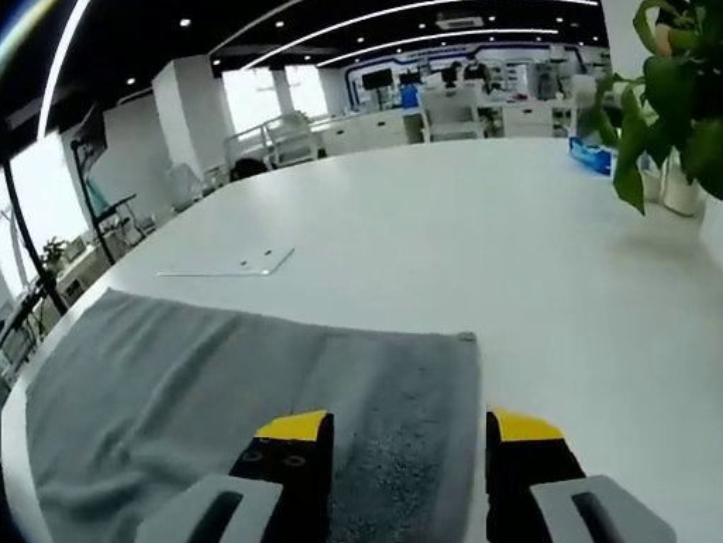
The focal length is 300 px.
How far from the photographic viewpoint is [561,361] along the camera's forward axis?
135 millimetres

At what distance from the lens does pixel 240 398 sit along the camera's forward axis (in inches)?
6.86

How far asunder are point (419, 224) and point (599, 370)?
0.23 m

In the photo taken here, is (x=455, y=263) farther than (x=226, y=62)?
No

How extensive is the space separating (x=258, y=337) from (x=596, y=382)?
23.2 centimetres

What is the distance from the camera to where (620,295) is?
155mm

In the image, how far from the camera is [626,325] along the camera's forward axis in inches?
5.27

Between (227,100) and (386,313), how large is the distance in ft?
19.18

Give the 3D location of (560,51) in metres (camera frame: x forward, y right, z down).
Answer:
(3.971, 3.951, -4.787)

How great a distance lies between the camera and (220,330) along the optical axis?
0.24 m

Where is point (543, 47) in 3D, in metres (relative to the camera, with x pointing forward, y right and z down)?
(4.094, 3.586, -4.849)

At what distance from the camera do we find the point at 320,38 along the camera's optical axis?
4.70 metres

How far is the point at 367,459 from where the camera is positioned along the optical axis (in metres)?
0.12

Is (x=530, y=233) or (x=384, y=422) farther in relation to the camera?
(x=530, y=233)

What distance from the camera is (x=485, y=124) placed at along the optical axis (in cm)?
209.3

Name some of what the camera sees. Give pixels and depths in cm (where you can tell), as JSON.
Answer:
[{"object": "towel", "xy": [202, 405], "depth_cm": 17.4}, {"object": "flat clear sheet", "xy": [223, 263]}]

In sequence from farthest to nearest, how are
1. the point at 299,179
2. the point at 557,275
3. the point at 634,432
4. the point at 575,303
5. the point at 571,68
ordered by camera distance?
the point at 571,68 > the point at 299,179 > the point at 557,275 > the point at 575,303 > the point at 634,432

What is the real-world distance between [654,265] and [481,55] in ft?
22.53
